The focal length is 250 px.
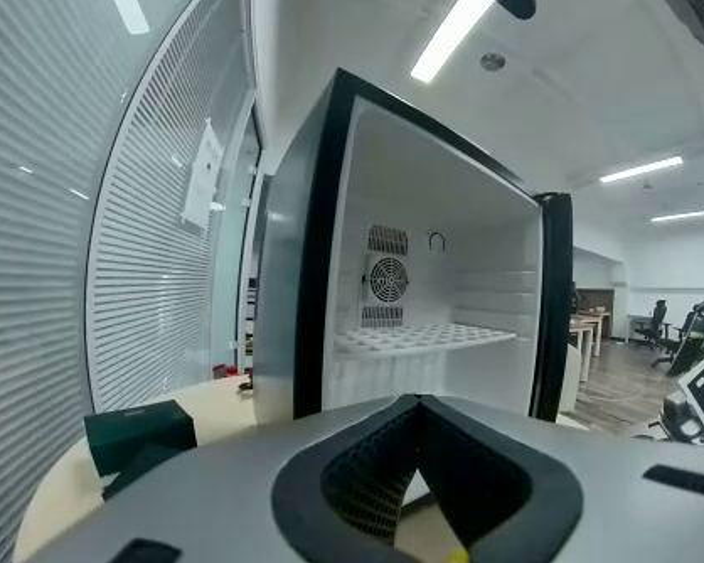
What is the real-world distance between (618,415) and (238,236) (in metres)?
3.949

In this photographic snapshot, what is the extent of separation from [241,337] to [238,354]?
6.58 inches

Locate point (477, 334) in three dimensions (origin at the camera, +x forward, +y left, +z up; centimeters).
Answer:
(38.6, -20.6, -9.2)

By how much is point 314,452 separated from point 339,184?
0.181 m

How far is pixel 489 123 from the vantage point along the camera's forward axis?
2.632 metres

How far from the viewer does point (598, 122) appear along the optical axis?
6.057 ft

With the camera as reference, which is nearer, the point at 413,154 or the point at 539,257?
the point at 413,154

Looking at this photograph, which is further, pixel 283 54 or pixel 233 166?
pixel 283 54

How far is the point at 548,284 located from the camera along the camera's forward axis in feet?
1.181

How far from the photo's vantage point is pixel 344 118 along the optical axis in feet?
0.647

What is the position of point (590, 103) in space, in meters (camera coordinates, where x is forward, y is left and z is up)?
(1.686, -2.572, 2.060)

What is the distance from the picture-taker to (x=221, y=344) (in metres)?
2.048

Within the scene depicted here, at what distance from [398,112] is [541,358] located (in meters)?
0.446

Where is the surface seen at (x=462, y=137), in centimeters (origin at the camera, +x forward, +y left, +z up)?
(26.1, -12.7, 17.7)

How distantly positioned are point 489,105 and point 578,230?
11.517 ft

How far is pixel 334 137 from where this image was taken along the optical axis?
0.194 meters

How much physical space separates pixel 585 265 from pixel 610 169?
9.074 feet

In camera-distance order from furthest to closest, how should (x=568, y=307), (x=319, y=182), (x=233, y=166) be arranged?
(x=233, y=166) > (x=568, y=307) > (x=319, y=182)

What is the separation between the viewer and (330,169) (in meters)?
0.195

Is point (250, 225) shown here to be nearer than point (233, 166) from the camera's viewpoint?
No

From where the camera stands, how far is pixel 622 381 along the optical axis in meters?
1.971

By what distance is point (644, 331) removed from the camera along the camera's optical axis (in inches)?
124.81

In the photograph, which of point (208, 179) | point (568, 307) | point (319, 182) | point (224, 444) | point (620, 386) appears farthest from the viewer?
point (620, 386)
